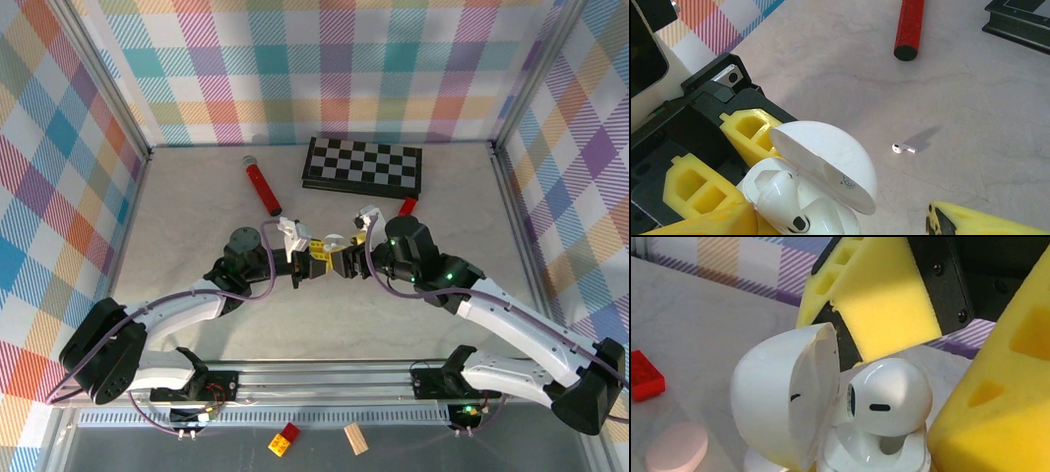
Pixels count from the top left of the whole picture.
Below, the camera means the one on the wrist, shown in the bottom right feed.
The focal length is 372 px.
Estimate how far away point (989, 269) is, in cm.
14.6
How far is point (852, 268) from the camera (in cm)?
12.2
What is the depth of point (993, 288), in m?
0.146
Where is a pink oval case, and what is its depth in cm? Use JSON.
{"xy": [676, 452], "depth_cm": 32.3}
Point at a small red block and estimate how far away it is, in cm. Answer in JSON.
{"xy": [638, 377], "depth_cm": 39.3}
